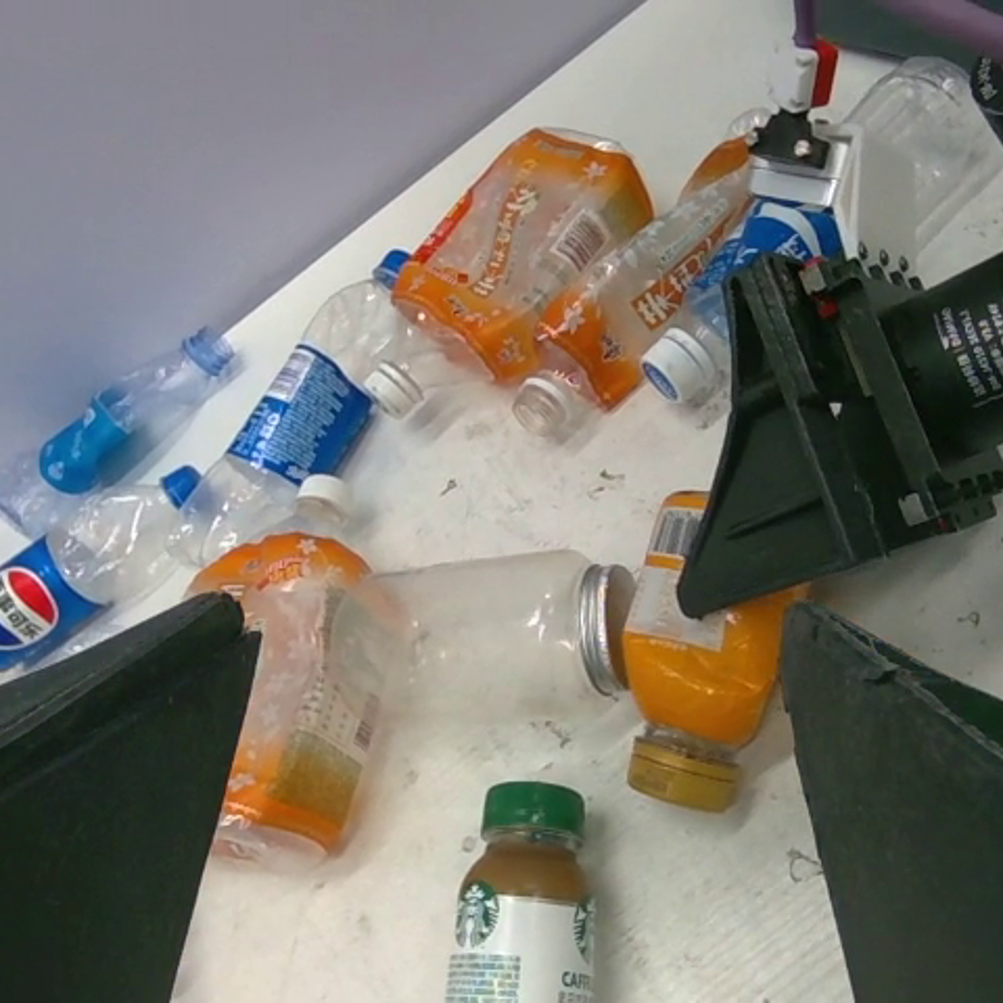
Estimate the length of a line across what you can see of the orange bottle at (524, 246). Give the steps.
True size ≈ 14.5 cm
Edges: (452, 339), (608, 140)
Apparent size = √((608 - 452)² + (339 - 140)²) = 253 px
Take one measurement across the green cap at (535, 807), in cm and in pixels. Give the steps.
True size ≈ 3.8 cm
Edges: (486, 804), (584, 811)
Apparent size = √((584 - 486)² + (811 - 804)²) = 98 px
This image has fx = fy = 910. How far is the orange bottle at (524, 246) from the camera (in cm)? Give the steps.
Depth = focal length · true size / apparent size = 910 · 14.5 / 253 = 52.2 cm
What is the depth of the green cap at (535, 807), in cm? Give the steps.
Depth = focal length · true size / apparent size = 910 · 3.8 / 98 = 35.3 cm
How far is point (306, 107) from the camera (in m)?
0.623
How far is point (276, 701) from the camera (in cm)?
39.7
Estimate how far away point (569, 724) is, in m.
0.401
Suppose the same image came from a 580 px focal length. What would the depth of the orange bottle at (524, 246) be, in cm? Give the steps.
Depth = focal length · true size / apparent size = 580 · 14.5 / 253 = 33.2 cm
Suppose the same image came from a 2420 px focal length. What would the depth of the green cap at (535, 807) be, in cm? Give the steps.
Depth = focal length · true size / apparent size = 2420 · 3.8 / 98 = 93.8 cm
